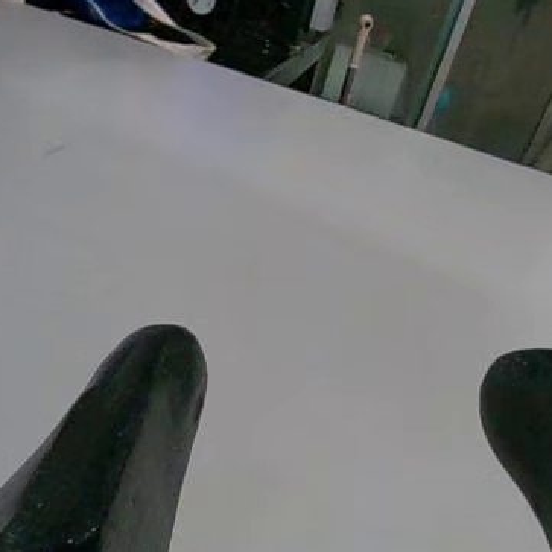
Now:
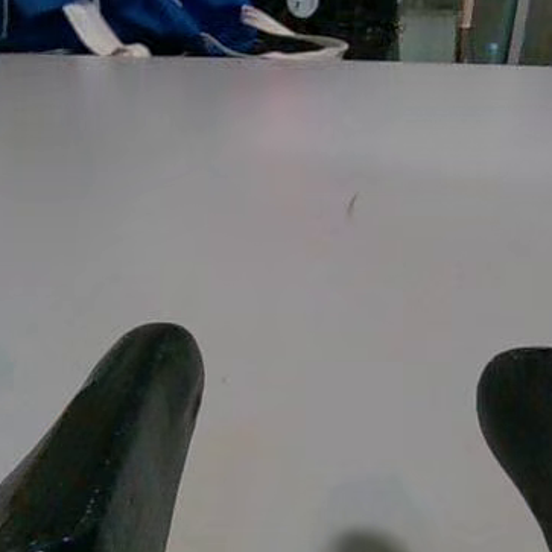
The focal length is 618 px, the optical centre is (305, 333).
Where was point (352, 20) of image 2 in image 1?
[253, 31]
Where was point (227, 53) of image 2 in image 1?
[105, 23]
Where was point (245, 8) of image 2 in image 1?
out of view
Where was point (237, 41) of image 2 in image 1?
[122, 17]
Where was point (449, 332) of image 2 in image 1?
[13, 231]
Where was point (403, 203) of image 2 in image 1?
[94, 159]
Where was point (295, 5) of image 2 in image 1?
[194, 1]
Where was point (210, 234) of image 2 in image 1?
out of view
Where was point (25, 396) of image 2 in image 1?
out of view
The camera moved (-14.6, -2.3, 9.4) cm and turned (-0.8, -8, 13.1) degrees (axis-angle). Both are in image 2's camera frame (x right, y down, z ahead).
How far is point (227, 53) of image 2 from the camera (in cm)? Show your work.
Match in image 1: (105, 23)
Lens distortion: small
Without the rotation = (105, 23) rotated by (0.8, 8, -13.1) degrees = (132, 67)
Shift in x = 132 - 227 = -95 px
Pixels from centre = 132 - 305 = -173 px
Depth = (focal length * move right - pixels from centre * move ahead) / shift = (618 * (-14.6) - (-173) * 9.4) / (-95) = (-9022.8 - (-1626.2)) / (-95) = -7396.6 / (-95) = 77.9 cm
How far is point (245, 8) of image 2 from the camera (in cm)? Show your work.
Match in image 1: out of view, so can't triangulate
Estimated depth ≈ 83.0 cm
